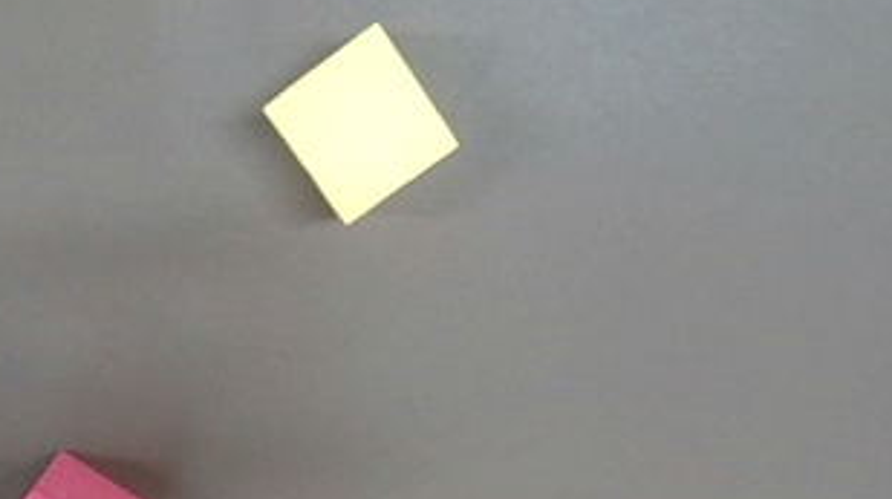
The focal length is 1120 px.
the yellow-looking block at pixel 362,125 real width ... 2.3 inches
estimated depth of the yellow-looking block at pixel 362,125 ... 18.8 inches
